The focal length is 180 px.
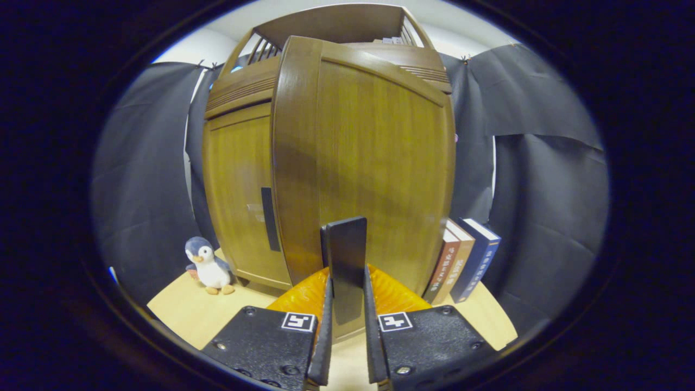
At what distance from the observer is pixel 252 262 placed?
1.308 feet

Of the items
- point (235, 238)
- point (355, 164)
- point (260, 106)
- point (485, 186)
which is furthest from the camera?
point (485, 186)

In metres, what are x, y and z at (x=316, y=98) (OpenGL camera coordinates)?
(-0.024, 0.086, -0.107)

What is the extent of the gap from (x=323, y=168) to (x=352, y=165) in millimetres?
25

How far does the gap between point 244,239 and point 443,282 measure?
543 millimetres

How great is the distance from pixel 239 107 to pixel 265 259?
42.2cm

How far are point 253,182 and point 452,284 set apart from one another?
1.923ft

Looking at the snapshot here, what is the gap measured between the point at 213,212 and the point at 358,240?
441 mm

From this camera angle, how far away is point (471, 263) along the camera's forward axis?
1.184 ft

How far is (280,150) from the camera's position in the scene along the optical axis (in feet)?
0.337

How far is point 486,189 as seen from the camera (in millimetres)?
808

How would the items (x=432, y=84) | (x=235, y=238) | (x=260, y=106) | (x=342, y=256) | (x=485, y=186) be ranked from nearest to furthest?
(x=342, y=256) → (x=432, y=84) → (x=260, y=106) → (x=235, y=238) → (x=485, y=186)

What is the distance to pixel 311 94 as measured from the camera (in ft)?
0.341

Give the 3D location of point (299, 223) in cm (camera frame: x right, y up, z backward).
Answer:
(-3.6, -2.0, -12.3)

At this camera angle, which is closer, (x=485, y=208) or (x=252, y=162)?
(x=252, y=162)

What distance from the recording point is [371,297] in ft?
0.290

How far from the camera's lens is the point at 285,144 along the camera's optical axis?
10.4 cm

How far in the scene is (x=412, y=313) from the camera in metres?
0.062

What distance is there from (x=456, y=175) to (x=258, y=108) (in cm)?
96.2

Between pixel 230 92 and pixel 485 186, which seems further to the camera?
pixel 485 186

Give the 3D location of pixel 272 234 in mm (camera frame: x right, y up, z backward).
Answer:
(-150, -79, -314)

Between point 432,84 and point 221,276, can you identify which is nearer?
point 432,84

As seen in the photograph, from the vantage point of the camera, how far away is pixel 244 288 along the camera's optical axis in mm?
473
